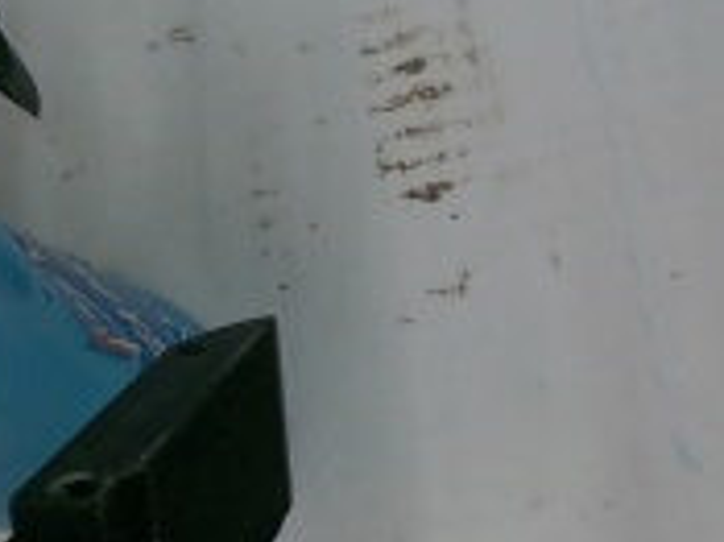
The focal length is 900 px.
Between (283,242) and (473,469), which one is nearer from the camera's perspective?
(473,469)

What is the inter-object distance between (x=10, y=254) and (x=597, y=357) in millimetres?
170

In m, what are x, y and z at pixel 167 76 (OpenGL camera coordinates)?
(-0.064, 0.066, -0.326)

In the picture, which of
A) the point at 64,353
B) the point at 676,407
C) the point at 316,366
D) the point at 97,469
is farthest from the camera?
the point at 316,366

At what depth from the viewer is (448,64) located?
0.311m

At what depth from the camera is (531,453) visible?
0.897 feet

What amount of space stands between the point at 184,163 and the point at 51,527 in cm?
25.6

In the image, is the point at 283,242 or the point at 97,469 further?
the point at 283,242

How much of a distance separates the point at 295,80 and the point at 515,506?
160 millimetres

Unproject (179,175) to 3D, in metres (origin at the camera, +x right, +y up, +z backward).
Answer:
(-0.058, 0.031, -0.316)

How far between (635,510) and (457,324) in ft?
0.265

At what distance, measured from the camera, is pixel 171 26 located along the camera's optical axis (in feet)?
1.084

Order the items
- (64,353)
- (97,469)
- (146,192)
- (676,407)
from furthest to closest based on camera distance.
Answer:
(146,192), (676,407), (64,353), (97,469)

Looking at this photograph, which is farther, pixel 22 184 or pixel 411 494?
pixel 22 184

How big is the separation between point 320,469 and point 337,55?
13.9 cm

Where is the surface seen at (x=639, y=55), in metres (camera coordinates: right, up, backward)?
(0.095, 0.074, -0.301)

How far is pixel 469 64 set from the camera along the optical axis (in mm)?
309

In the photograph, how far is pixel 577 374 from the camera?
277 millimetres

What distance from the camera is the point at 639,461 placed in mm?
267

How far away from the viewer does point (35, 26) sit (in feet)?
1.110

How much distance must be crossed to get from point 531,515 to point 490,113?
13.3 cm

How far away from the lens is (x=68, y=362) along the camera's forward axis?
182 millimetres

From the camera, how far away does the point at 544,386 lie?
0.278m
